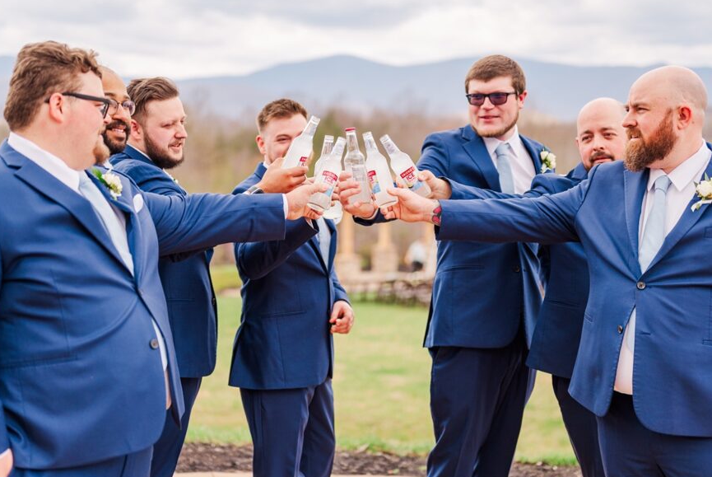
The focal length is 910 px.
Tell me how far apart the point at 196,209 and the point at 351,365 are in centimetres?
1149

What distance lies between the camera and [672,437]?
11.2 ft

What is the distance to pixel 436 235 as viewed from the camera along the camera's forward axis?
4.05 meters

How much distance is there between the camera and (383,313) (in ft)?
53.2

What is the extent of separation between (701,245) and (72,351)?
2.27 metres

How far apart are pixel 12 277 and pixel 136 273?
16.3 inches

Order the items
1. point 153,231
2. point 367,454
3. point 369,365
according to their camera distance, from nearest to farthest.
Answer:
point 153,231 → point 367,454 → point 369,365

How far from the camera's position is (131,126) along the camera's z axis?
4141 mm

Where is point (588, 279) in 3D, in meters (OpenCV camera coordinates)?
(1.12, 0.20, 4.36)

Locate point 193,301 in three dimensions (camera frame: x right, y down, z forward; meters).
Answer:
(-0.77, 0.30, 4.29)

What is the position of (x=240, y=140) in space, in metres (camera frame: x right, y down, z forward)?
(-2.46, -2.09, 19.34)

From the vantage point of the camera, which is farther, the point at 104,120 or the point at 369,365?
the point at 369,365

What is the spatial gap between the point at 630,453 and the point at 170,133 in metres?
2.49

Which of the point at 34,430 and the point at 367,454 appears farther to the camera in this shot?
the point at 367,454

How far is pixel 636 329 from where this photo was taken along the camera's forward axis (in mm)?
3464

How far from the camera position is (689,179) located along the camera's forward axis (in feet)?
11.6

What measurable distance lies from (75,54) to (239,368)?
1.83 metres

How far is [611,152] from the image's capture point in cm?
450

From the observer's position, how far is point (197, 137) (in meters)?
19.5

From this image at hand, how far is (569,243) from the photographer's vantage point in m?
4.39

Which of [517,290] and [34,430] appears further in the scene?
[517,290]

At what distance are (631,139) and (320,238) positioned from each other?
1.54 metres

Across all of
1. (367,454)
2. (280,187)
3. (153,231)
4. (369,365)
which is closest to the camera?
(153,231)
